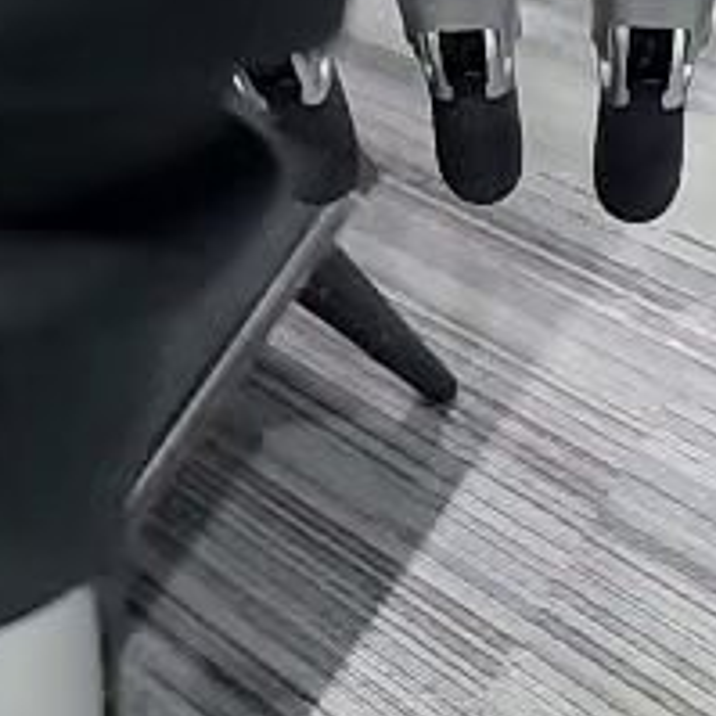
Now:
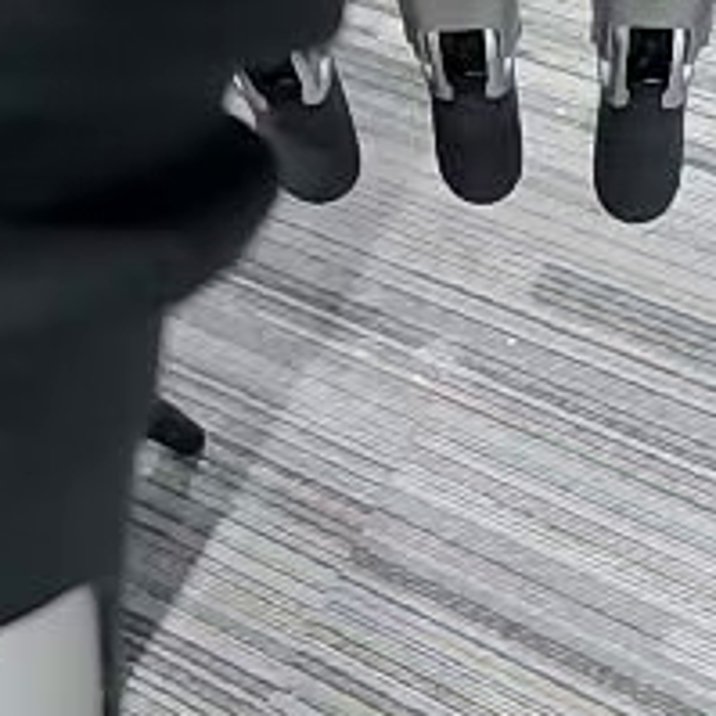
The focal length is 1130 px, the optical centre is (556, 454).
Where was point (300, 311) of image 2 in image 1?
[557, 266]
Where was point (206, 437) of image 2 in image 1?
[459, 387]
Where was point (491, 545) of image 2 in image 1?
out of view
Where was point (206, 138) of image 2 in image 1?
on the gripper
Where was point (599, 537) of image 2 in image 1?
out of view
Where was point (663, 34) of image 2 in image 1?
on the gripper
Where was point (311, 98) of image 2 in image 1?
on the gripper
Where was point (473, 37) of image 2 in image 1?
on the gripper
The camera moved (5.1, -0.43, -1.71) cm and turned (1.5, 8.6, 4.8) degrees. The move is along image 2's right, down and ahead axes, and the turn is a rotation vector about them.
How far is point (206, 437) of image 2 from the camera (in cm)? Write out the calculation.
Same point in image 1: (459, 387)
Lens distortion: small
With the camera's turn undone = (459, 387) rotated by (-1.5, -8.6, -4.8) degrees = (281, 431)
Shift in x = 281 - 206 = 75 px
Pixels from centre = 281 - 556 = -275 px
Depth = (focal length * move right - pixels from centre * move ahead) / shift = (1130 * 5.1 - (-275) * (-1.71)) / 75 = (5763 - 470.25) / 75 = 5292.75 / 75 = 70.6 cm
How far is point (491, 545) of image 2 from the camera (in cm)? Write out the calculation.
Same point in image 1: out of view, so can't triangulate
Estimated depth ~ 65.0 cm
